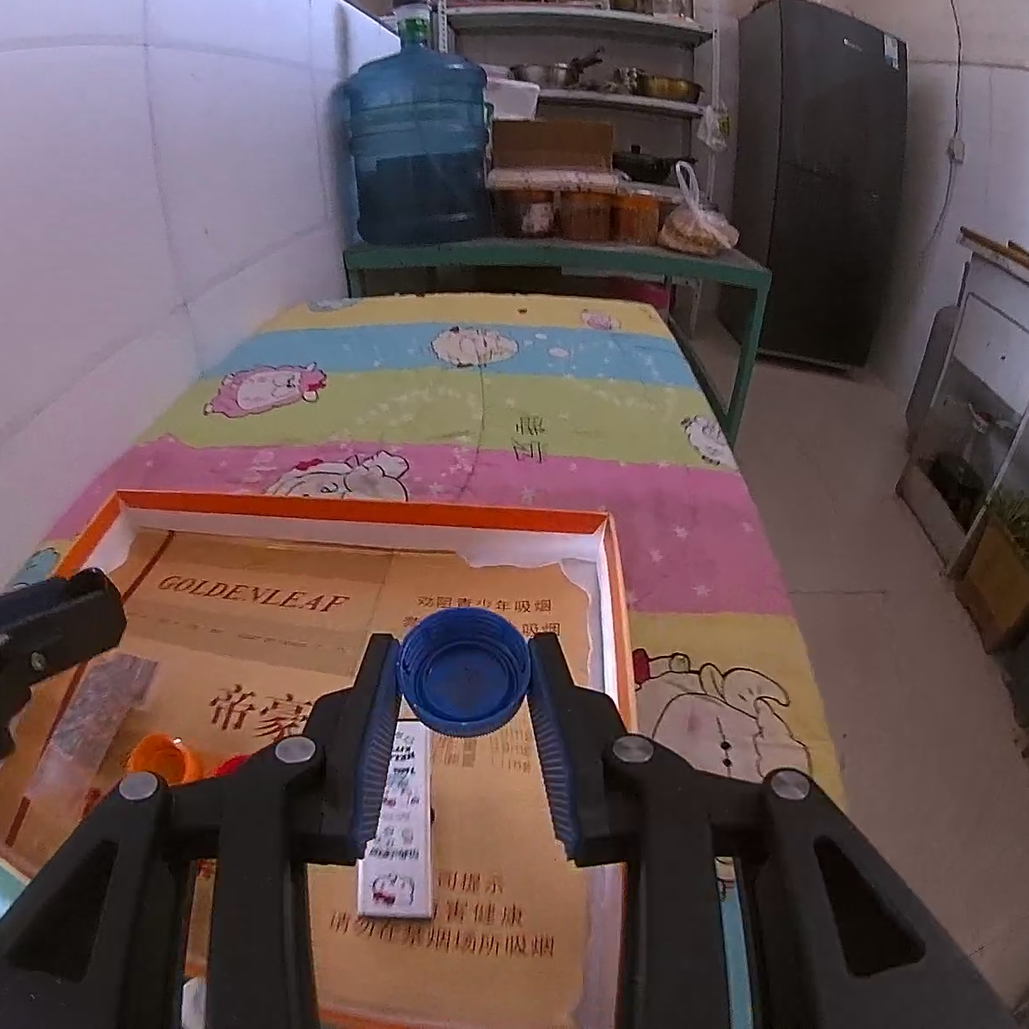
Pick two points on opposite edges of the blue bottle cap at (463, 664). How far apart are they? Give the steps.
Physical size ≈ 3.1 cm
Endpoints: (463, 607), (463, 738)
Apparent size = 738 - 607 = 131 px
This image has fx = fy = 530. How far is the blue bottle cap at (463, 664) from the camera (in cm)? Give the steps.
Depth = focal length * physical size / apparent size = 530 * 3.1 / 131 = 12.5 cm
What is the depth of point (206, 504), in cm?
28.4
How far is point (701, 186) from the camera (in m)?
1.560
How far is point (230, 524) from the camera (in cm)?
29.0
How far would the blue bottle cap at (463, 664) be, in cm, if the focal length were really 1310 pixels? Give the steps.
Depth = focal length * physical size / apparent size = 1310 * 3.1 / 131 = 31.0 cm
